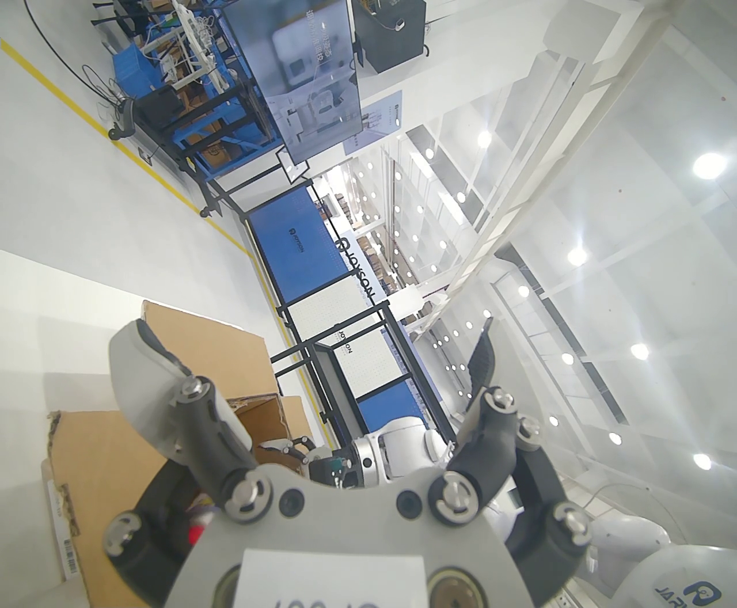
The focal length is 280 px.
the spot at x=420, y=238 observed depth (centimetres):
578.6
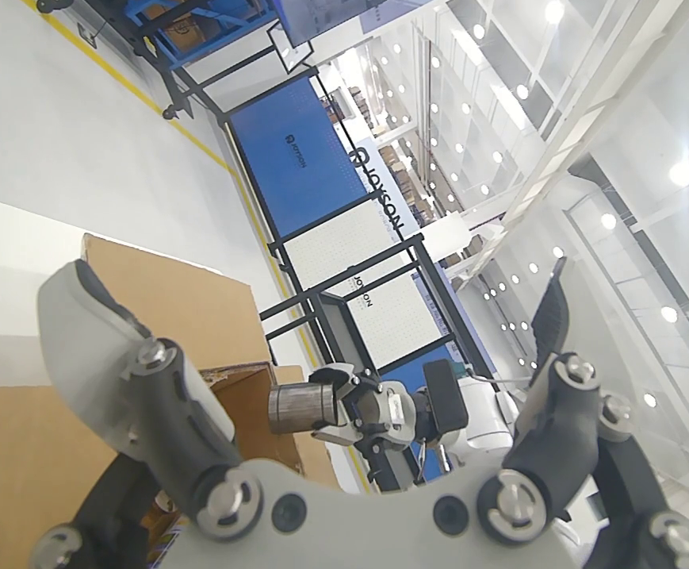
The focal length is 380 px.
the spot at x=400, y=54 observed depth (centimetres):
494.0
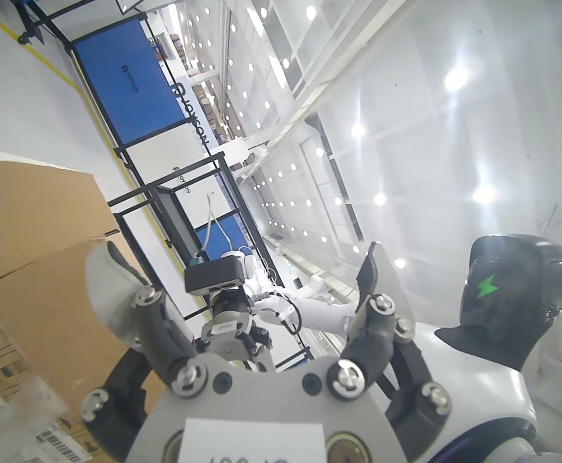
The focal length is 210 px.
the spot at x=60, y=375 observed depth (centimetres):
18.7
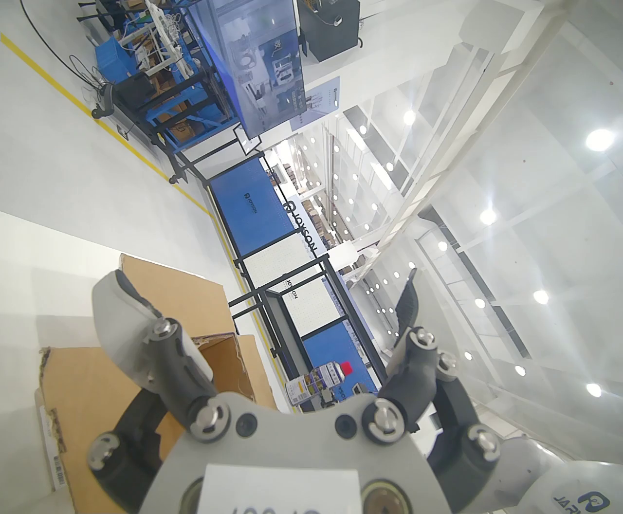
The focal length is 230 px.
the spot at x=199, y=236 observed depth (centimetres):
269.8
